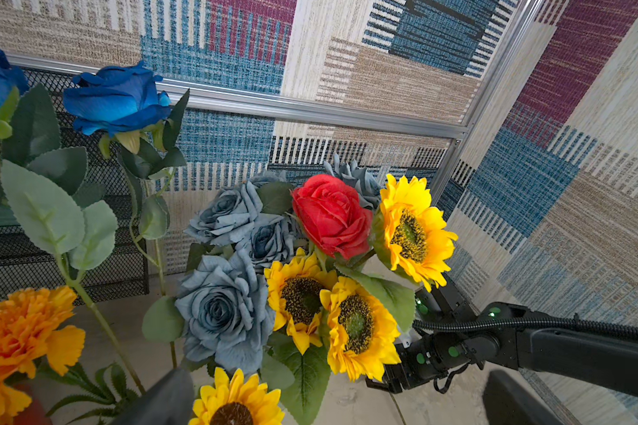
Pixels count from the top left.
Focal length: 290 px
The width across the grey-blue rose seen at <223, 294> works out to 7.1 centimeters.
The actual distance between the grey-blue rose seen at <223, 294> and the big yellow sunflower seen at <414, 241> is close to 16.3 centimeters.
